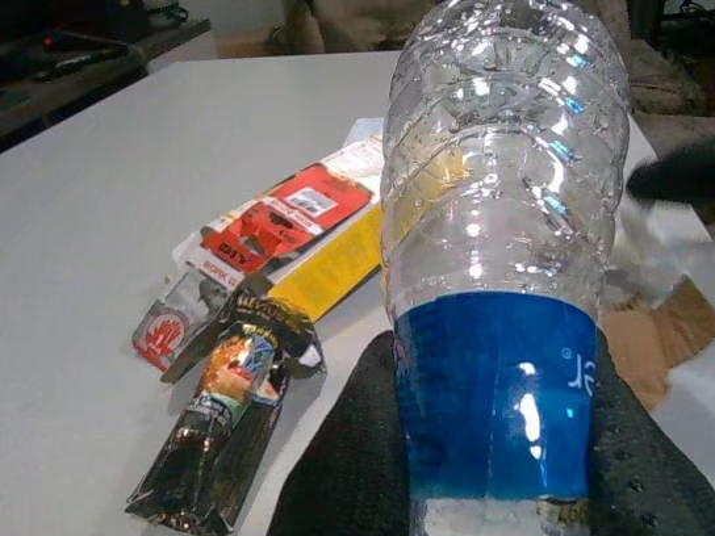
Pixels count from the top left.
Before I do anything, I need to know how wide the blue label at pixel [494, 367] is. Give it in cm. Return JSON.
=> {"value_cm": 2.5}
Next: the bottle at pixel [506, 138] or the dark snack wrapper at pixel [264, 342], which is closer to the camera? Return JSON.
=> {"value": "bottle"}
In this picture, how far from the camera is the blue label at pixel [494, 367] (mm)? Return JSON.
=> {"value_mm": 63}
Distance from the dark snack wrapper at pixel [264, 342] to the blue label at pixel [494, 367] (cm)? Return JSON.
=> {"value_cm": 19.6}
